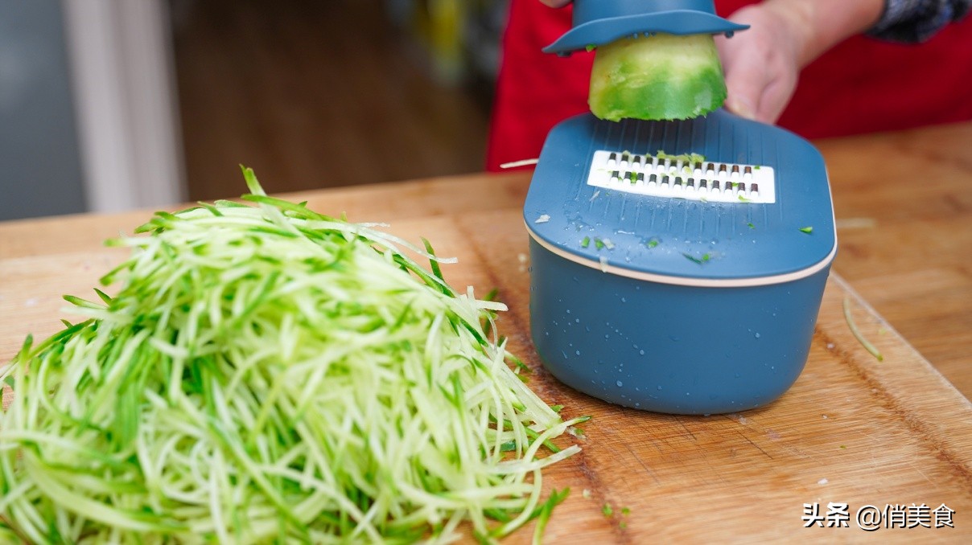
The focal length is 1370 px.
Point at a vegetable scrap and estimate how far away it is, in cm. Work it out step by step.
Pixel: (858, 331)
Endpoints: (844, 297), (878, 360)
Size in the image = √((878 - 844)² + (360 - 297)²) = 72 px
True size ≈ 3.3 cm
Depth = focal length · true size / size in the image = 1370 · 3.3 / 72 = 62.8 cm
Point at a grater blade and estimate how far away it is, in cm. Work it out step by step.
Pixel: (682, 177)
Endpoints: (589, 169), (774, 186)
Size in the image = √((774 - 589)² + (186 - 169)²) = 186 px
True size ≈ 7.9 cm
Depth = focal length · true size / size in the image = 1370 · 7.9 / 186 = 58.2 cm
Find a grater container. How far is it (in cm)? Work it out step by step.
Pixel: (678, 259)
Endpoints: (529, 250), (827, 270)
Size in the image = √((827 - 529)² + (270 - 250)²) = 299 px
True size ≈ 12.2 cm
Depth = focal length · true size / size in the image = 1370 · 12.2 / 299 = 55.9 cm
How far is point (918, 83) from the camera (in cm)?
88.7
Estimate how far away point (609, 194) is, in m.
0.570
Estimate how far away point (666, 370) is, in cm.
55.6
